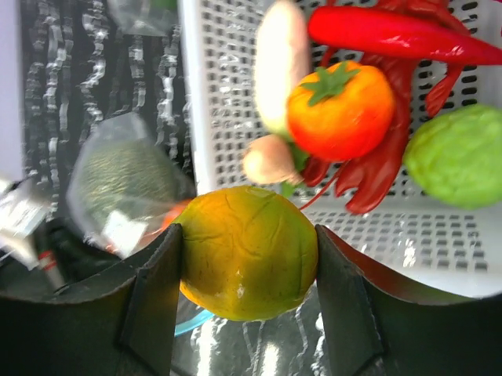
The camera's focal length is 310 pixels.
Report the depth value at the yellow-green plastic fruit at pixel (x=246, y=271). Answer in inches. I'd say 4.7 inches.
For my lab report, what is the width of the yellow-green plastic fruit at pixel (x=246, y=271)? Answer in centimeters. It's about 5.7 centimeters across.
